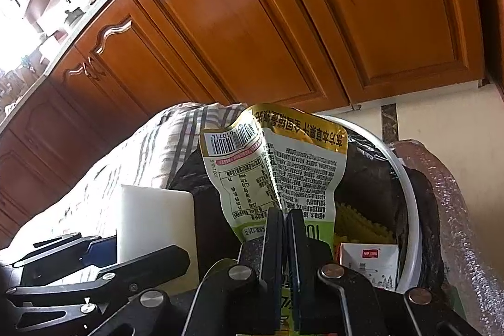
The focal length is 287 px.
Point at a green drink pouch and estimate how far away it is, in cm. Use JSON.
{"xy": [274, 167], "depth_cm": 13.4}
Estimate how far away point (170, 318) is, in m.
0.065
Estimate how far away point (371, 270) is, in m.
0.187
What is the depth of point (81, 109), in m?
1.248
